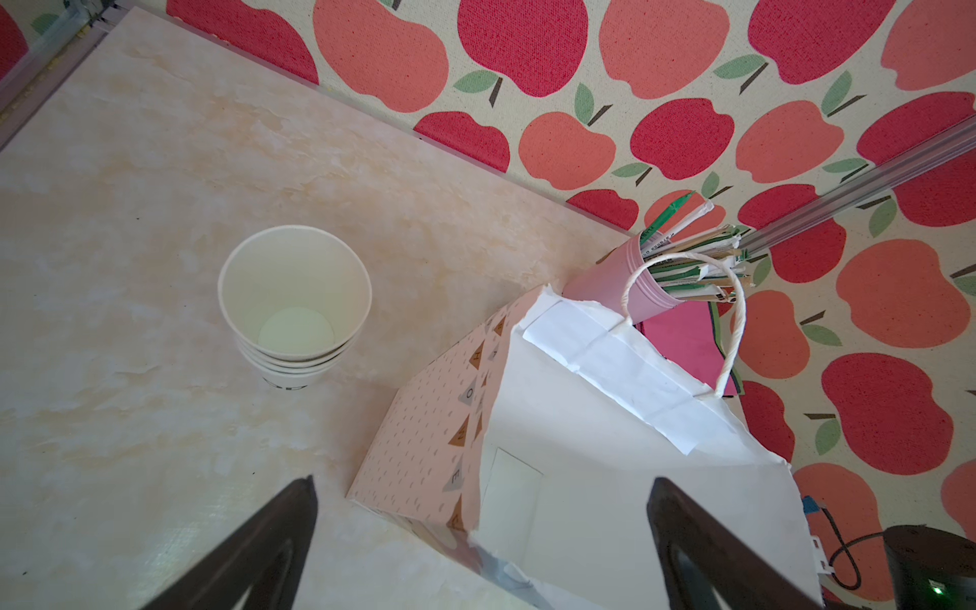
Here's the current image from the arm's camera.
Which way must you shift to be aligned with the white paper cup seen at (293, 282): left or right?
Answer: left
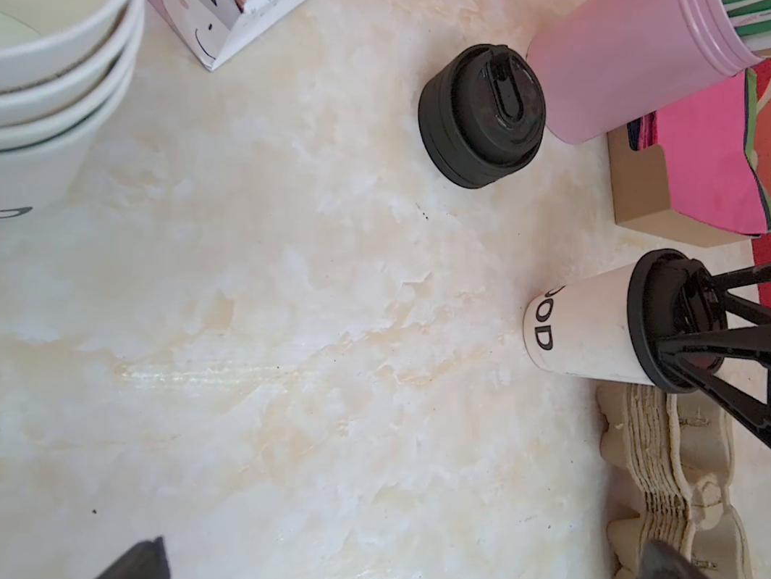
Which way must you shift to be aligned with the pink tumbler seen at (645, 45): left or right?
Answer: right
